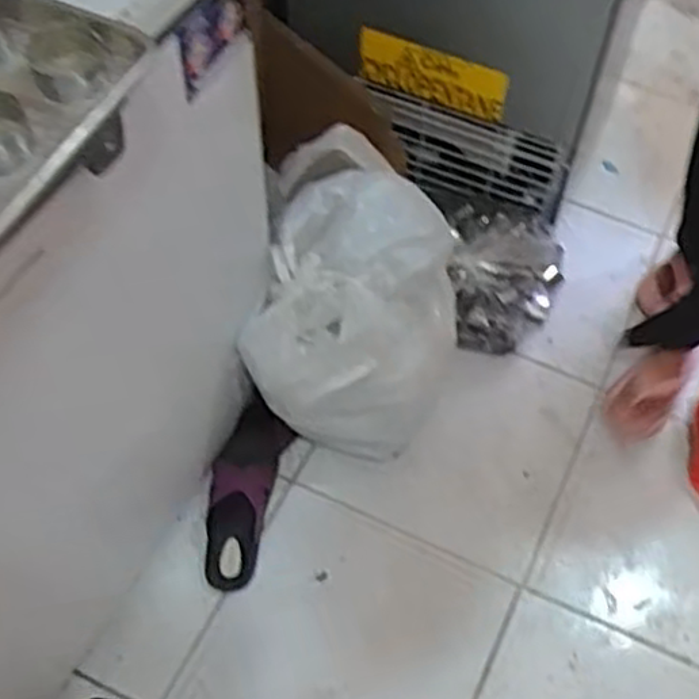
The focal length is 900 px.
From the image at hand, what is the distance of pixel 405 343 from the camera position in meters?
1.309

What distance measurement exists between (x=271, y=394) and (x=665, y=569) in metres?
0.667

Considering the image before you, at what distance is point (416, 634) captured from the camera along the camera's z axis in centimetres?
131.4

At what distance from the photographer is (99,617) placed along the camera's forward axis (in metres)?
1.321

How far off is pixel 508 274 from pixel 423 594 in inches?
21.83

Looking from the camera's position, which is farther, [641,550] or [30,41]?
[641,550]

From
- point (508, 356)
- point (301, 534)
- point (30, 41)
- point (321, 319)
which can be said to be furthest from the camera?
point (508, 356)

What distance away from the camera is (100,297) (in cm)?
89.1

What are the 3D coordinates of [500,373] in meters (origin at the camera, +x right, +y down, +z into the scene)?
(0.260, 0.041, 1.529)

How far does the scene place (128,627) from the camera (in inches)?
51.73

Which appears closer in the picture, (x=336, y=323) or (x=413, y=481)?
(x=336, y=323)

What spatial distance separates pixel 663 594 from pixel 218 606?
0.672m

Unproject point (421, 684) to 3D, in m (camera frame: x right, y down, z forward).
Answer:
(0.104, 0.475, 1.260)

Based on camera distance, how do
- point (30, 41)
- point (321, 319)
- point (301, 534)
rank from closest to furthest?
point (30, 41)
point (321, 319)
point (301, 534)

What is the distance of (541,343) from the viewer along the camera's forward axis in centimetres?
158.9

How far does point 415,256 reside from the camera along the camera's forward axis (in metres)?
1.260

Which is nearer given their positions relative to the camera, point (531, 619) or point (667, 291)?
point (531, 619)

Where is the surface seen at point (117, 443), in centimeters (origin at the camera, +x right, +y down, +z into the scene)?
(-28.6, 11.8, 114.9)

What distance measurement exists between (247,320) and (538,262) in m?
0.541

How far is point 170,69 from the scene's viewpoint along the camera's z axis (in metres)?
0.892

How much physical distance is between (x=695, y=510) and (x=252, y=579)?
704mm

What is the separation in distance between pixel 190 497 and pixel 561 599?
596mm

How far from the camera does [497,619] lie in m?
1.328
